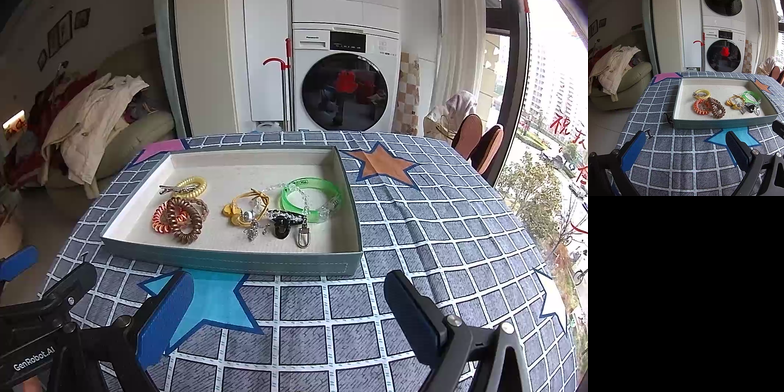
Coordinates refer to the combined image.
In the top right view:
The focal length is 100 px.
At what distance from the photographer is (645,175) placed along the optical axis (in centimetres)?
12.5

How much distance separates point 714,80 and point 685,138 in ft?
0.817

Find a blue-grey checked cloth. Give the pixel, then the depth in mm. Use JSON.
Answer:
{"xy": [684, 153], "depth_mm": 164}

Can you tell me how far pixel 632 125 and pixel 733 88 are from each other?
1.196 ft

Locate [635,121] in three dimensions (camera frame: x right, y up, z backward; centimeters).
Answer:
(-14.2, -6.5, -23.9)

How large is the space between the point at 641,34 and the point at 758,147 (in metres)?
1.614

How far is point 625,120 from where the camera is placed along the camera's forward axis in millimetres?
945

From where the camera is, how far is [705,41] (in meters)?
1.066

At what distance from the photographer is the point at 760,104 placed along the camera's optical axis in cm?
25.3

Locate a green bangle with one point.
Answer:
(752, 95)

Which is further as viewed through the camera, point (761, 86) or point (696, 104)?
point (761, 86)

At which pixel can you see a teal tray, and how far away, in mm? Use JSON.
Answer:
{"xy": [723, 123], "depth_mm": 190}

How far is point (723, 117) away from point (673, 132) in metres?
0.130

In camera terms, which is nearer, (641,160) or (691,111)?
(641,160)

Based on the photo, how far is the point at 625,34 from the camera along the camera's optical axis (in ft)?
3.550

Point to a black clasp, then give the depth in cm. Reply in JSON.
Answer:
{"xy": [750, 106], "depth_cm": 23.2}

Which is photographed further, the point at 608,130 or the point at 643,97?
the point at 608,130

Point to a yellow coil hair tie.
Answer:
[702, 93]

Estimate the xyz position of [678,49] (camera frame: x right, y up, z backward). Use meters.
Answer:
(-0.075, 0.515, -0.919)

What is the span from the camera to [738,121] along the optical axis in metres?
0.185

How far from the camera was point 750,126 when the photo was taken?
0.645 ft

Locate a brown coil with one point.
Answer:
(716, 107)

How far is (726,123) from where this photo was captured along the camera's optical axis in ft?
0.625
